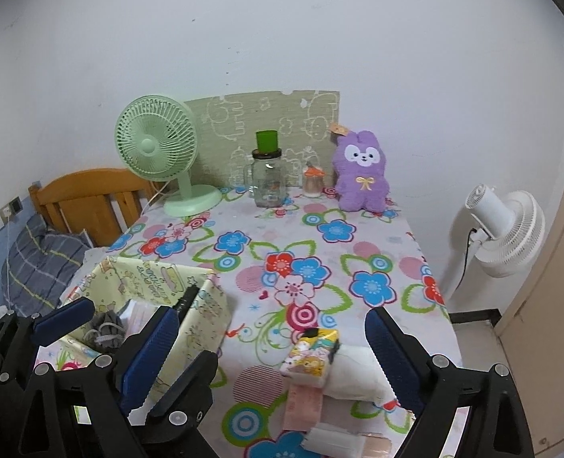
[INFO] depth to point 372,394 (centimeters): 20.7
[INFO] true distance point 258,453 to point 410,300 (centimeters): 30.7
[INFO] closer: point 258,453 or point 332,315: point 258,453
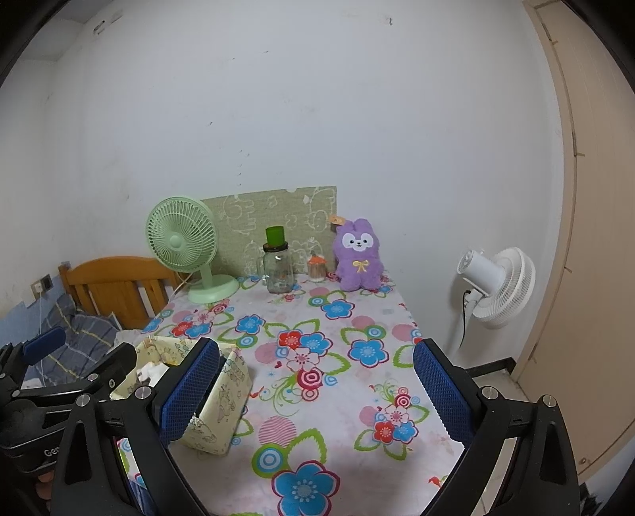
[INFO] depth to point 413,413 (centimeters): 30.9
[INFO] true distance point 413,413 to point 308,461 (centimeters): 17.4
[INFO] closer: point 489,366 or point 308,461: point 308,461
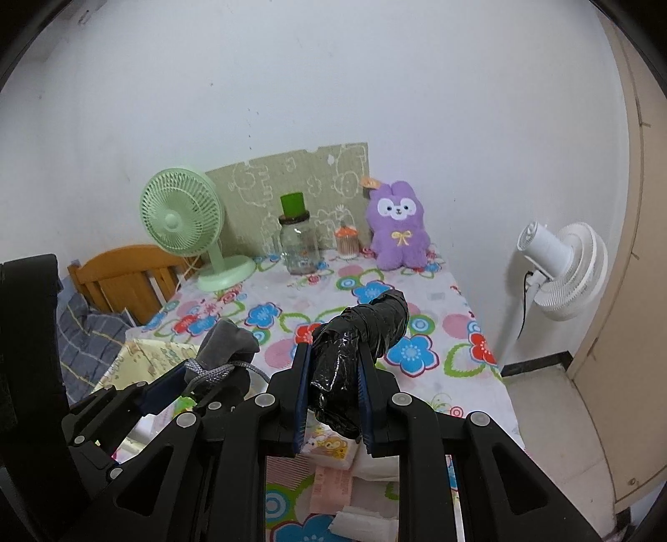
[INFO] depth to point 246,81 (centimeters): 48.2
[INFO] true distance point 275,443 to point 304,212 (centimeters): 53.2
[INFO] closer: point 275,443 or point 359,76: point 275,443
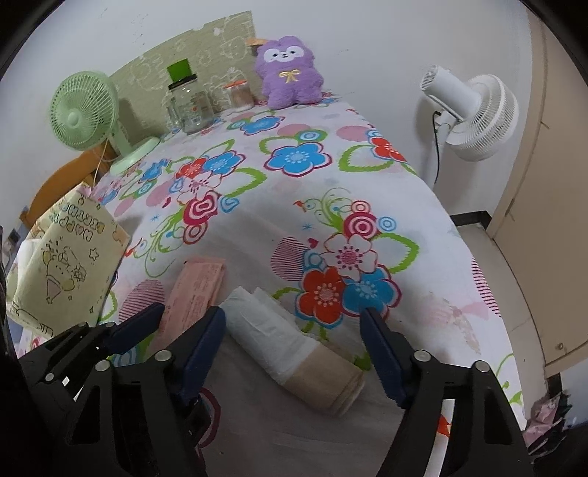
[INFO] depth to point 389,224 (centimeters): 16.8
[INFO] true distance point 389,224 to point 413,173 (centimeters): 8.8
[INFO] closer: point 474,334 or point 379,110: point 474,334
